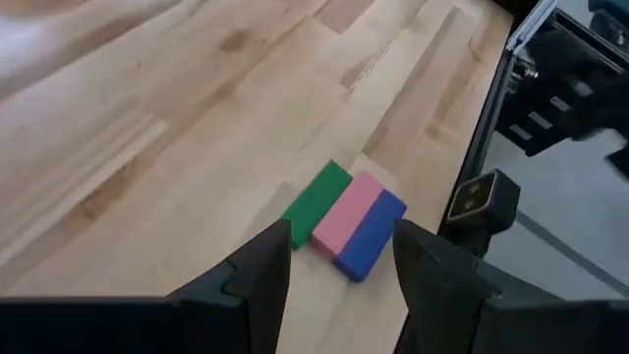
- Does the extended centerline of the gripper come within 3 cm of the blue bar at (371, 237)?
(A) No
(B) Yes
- A
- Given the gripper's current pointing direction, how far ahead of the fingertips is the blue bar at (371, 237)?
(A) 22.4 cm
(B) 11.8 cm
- B
